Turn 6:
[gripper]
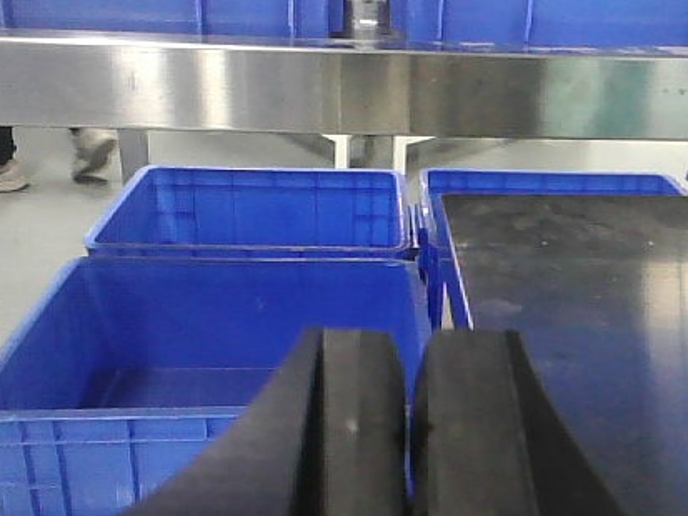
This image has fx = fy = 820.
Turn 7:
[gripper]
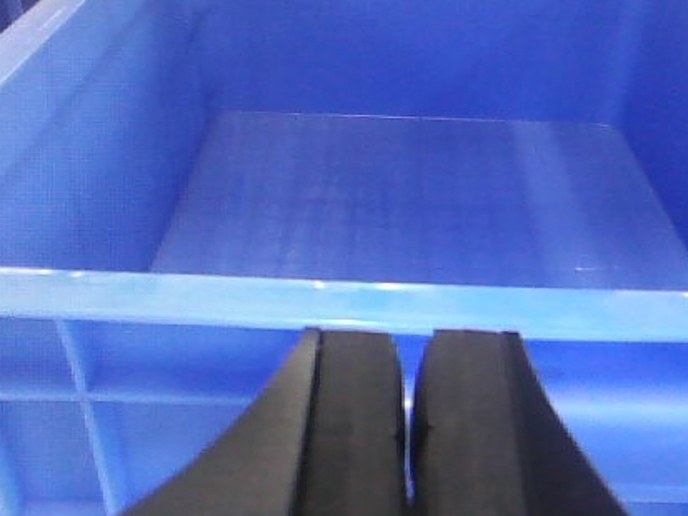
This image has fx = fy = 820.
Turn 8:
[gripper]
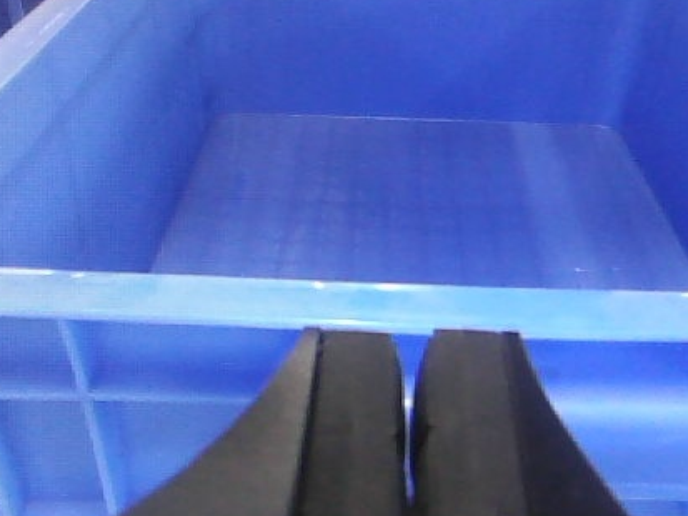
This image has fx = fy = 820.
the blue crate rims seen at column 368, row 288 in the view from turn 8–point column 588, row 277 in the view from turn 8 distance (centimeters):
28
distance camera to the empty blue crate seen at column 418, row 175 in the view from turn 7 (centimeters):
52
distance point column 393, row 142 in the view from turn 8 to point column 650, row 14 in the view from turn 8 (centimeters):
19
